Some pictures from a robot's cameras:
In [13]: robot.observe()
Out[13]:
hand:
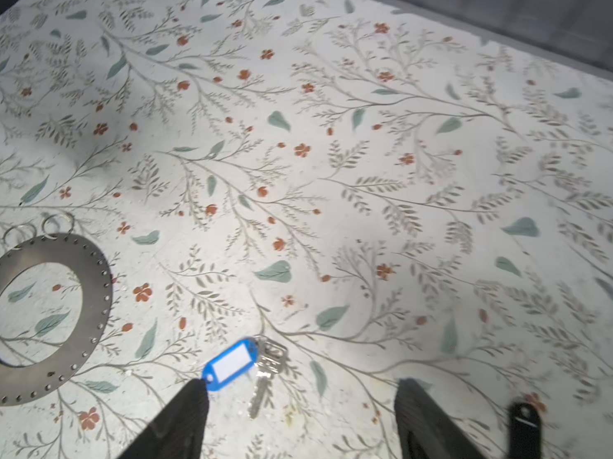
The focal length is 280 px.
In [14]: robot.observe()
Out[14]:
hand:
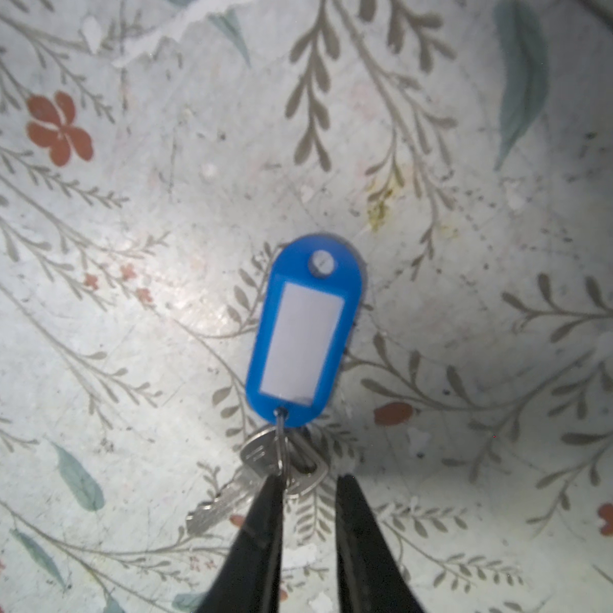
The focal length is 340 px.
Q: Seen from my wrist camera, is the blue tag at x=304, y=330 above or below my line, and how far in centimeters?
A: Target offset 4.2 centimeters up.
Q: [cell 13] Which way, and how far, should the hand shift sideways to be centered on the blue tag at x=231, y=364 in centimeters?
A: My estimate is 5.5 centimeters left.
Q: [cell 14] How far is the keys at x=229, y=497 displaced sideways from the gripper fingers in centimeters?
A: My estimate is 2.4 centimeters left.
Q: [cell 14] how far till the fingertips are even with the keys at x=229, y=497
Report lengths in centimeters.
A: 0.8 centimeters more.
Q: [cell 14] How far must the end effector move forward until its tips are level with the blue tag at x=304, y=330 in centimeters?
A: 1.2 centimeters along the approach axis.
